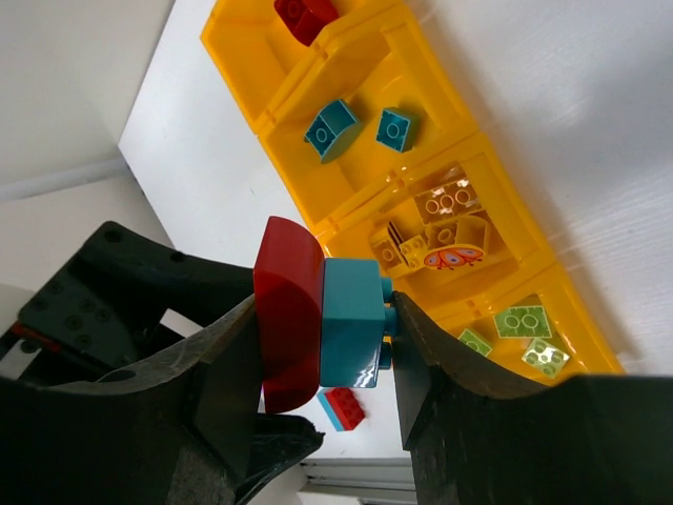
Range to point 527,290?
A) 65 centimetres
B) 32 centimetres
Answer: B) 32 centimetres
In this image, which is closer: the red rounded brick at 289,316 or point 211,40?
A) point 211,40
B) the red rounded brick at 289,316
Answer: B) the red rounded brick at 289,316
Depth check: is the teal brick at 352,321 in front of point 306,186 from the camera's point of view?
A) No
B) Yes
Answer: B) Yes
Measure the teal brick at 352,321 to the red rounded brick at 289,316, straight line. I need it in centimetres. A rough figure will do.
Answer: 2 centimetres
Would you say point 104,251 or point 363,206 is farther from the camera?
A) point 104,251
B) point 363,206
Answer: B) point 363,206
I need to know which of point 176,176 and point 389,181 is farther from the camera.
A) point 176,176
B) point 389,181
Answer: A) point 176,176
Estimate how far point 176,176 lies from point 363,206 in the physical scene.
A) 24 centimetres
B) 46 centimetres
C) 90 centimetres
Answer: B) 46 centimetres
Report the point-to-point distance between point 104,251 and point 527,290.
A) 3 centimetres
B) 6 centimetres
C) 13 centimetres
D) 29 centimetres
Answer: D) 29 centimetres
